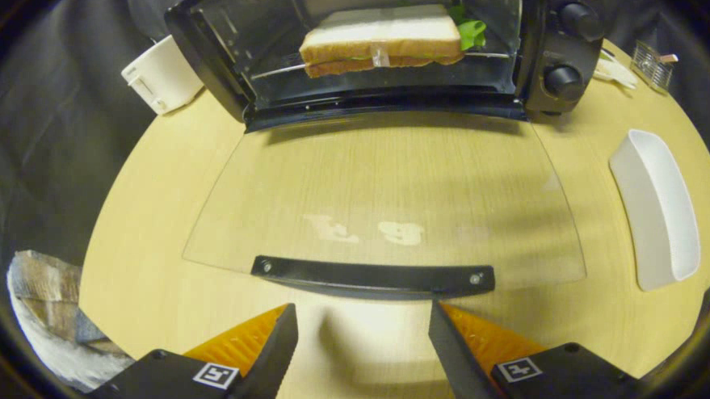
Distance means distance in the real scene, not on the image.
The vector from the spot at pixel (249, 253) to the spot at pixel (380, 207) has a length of 114 millimeters.
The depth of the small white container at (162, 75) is 307 millimeters.
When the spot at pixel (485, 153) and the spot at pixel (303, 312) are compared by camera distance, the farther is the spot at pixel (485, 153).
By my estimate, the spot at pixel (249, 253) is 201 millimeters from the camera.
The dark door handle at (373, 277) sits 160 millimeters from the camera.
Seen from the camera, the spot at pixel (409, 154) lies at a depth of 210 millimeters.
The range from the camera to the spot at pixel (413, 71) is 223 millimeters.
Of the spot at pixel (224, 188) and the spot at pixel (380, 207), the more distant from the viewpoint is the spot at pixel (224, 188).
